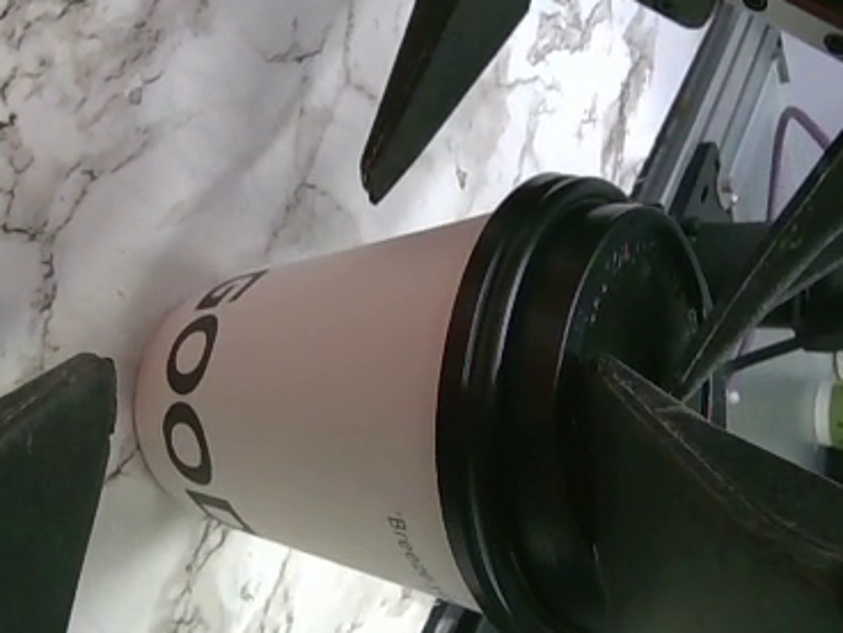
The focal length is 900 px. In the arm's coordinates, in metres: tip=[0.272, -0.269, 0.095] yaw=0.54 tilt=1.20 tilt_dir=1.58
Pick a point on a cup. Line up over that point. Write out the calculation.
Cup: at (360, 409)
Where the gripper would land: (43, 358)
Error right in the image ≈ 0.012 m
Error up in the image ≈ -0.007 m
Image right, in the arm's axes = (cos(yaw), sin(yaw)) = (cos(0.54), sin(0.54)) = (0.858, 0.514)
Image up, in the arm's axes = (-sin(yaw), cos(yaw)) = (-0.514, 0.858)
Move = error right · image right + error up · image up = 0.012 · (0.858, 0.514) + (-0.007) · (-0.514, 0.858) = (0.014, 0.000) m
New position = tip + move = (0.272, -0.269) + (0.014, 0.000) = (0.286, -0.269) m
Distance to move = √(0.014² + 0.000²) = 0.014 m
Lined up to begin with (within 0.02 m)? 0.014 < 0.02, so yes
